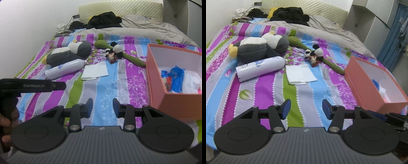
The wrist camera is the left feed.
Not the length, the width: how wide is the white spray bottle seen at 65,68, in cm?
5.9 cm.
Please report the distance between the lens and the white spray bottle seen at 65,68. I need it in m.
0.454 m.
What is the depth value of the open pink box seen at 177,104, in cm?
14.3 cm.
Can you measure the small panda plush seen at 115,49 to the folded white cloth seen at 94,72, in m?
0.181 m.
